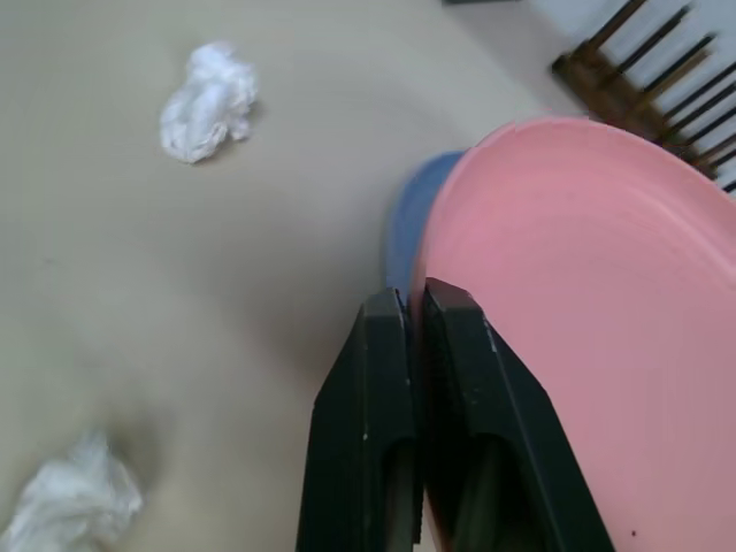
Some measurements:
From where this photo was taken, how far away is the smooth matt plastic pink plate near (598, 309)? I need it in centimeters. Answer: 15.3 centimeters
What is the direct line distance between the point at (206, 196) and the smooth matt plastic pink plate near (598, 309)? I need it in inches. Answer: 6.2 inches
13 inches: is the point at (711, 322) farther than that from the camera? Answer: no
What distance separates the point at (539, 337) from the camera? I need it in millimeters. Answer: 134 millimeters
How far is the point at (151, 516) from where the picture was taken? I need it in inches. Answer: 5.1 inches
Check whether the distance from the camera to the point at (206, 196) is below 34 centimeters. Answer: yes
